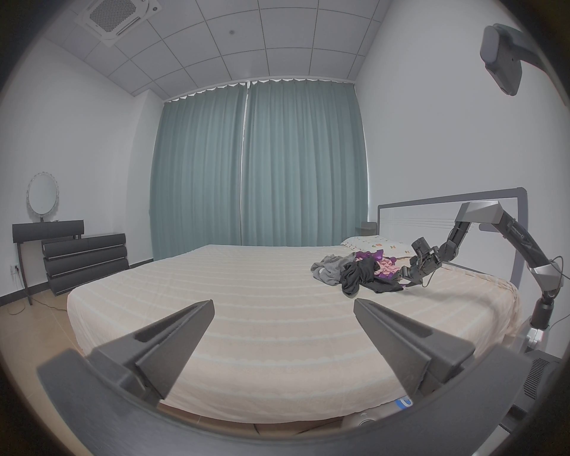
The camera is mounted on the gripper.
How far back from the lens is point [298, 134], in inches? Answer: 73.6 inches, roughly.
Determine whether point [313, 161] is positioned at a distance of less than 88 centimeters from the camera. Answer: Nope
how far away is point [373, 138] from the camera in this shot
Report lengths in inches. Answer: That's 62.8 inches.
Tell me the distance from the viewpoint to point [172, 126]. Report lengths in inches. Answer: It's roughly 75.0 inches from the lens.
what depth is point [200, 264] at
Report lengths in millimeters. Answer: It's about 916 millimeters away.
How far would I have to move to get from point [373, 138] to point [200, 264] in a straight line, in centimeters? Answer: About 225.8 centimeters apart.
